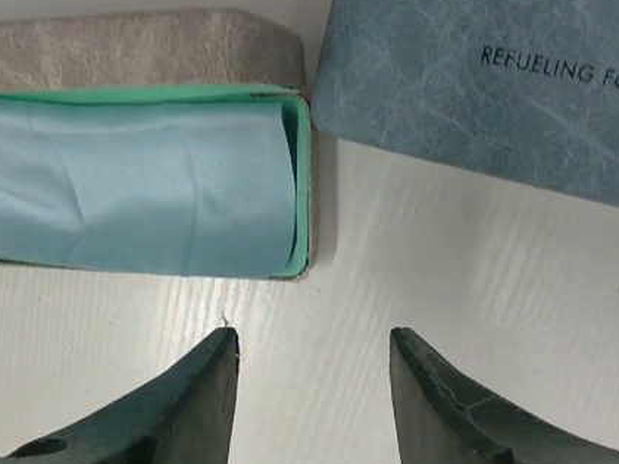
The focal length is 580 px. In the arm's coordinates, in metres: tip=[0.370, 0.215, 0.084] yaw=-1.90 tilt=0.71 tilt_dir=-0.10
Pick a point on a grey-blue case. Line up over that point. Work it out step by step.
Grey-blue case: at (603, 74)
Going straight down, the gripper lands at: (350, 279)
Gap right in the image ≈ 0.075 m
Gap up in the image ≈ 0.069 m
Image right, in the arm's axes = (cos(yaw), sin(yaw)) = (cos(-1.90), sin(-1.90)) = (-0.323, -0.946)
Image up, in the arm's axes = (-sin(yaw), cos(yaw)) = (0.946, -0.323)
Move = gap right × image right + gap up × image up = 0.075 × (-0.323, -0.946) + 0.069 × (0.946, -0.323) = (0.041, -0.093) m
Goal = tip + move = (0.370, 0.215) + (0.041, -0.093) = (0.411, 0.122) m
Length of the move = √(0.041² + (-0.093)²) = 0.102 m
Already lined up (within 0.02 m)? 0.102 ≥ 0.02, so no
